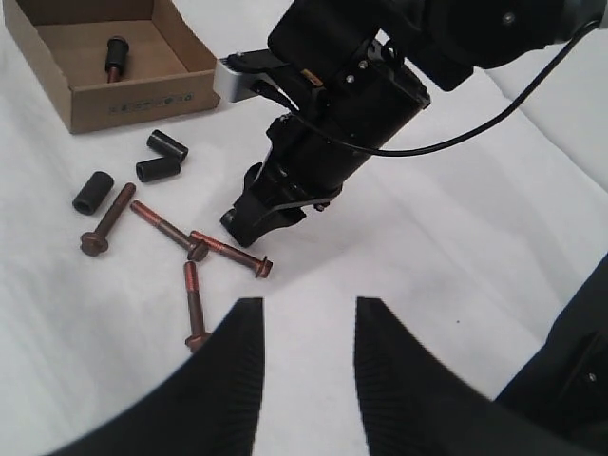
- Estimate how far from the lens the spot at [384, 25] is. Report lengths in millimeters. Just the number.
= 246
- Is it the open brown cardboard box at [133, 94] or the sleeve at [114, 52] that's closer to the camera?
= open brown cardboard box
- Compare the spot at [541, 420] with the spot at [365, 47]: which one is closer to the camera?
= spot at [365, 47]
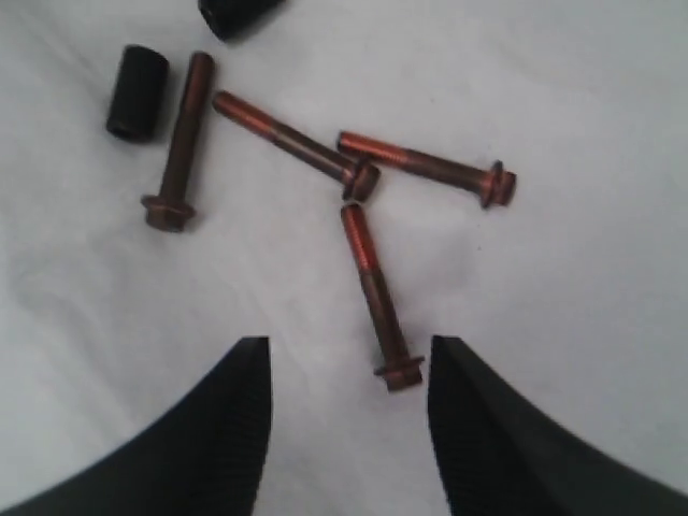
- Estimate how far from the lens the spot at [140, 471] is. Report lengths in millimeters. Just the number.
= 68
